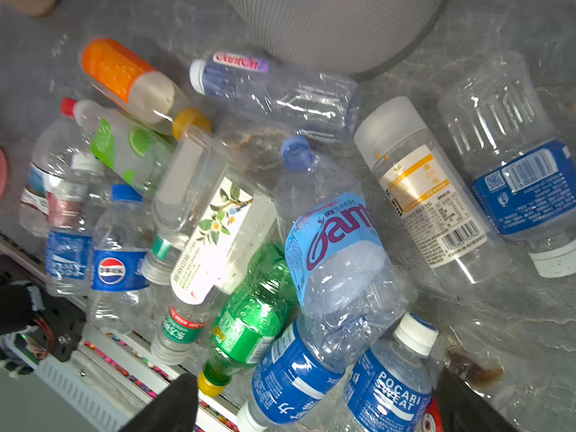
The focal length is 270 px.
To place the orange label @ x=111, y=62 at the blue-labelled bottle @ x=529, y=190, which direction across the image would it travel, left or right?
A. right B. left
A

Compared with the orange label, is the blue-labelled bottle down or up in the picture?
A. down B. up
A

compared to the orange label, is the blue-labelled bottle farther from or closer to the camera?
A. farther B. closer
B

